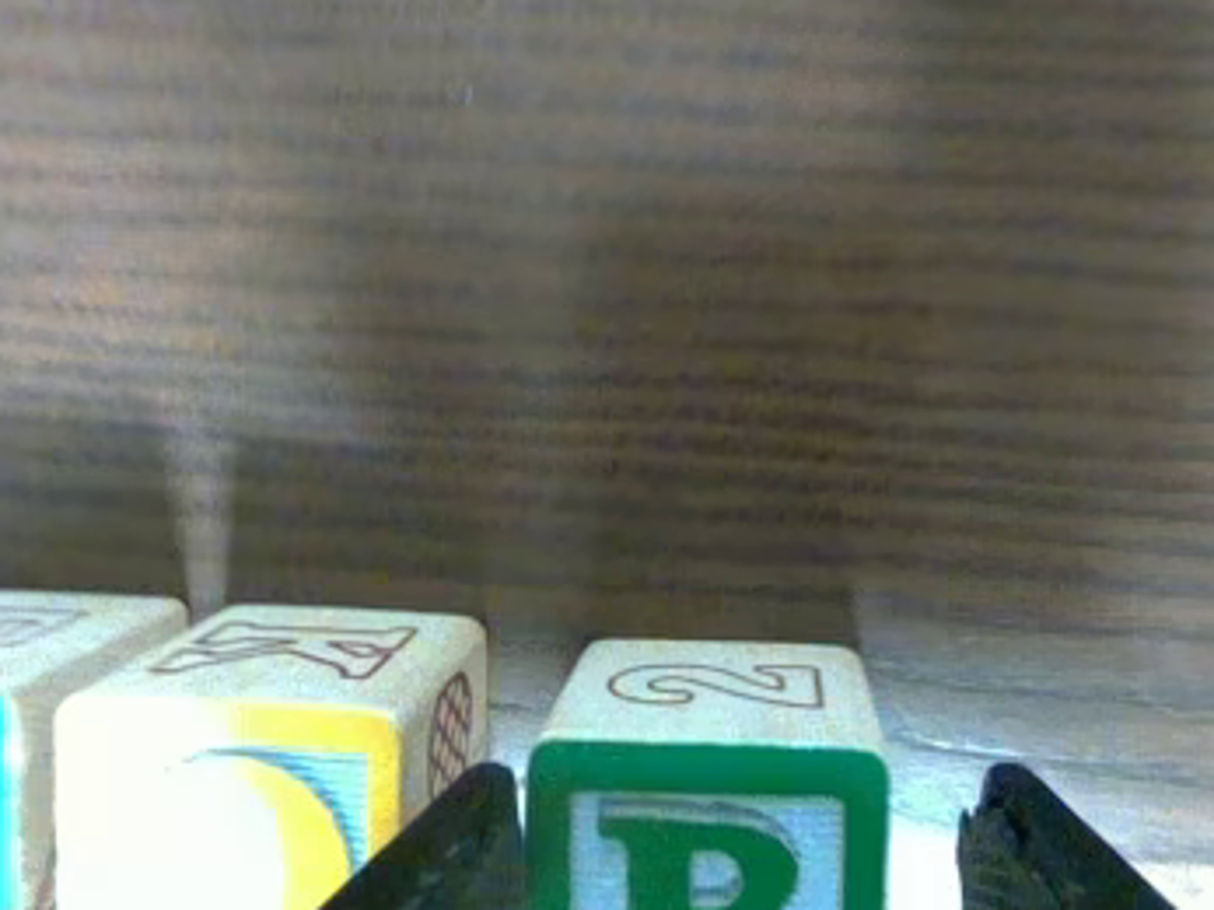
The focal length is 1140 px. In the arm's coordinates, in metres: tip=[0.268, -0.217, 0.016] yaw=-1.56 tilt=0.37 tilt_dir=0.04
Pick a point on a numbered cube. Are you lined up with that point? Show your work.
Numbered cube: pixel (704, 761)
Spot straight below the gripper: (722, 835)
Offset right in the image ≈ -0.001 m
Offset up in the image ≈ 0.007 m
Image right, in the arm's axes = (cos(yaw), sin(yaw)) = (cos(-1.56), sin(-1.56)) = (0.011, -1.000)
Image up, in the arm's axes = (-sin(yaw), cos(yaw)) = (1.000, 0.011)
Move = offset right * image right + offset up * image up = -0.001 * (0.011, -1.000) + 0.007 * (1.000, 0.011) = (0.007, 0.001) m
Goal = tip + move = (0.268, -0.217) + (0.007, 0.001) = (0.275, -0.216) m
Length of the move = sqrt(0.007^2 + 0.001^2) = 0.007 m
Lined up (within 0.02 m)? 0.007 < 0.02, so yes
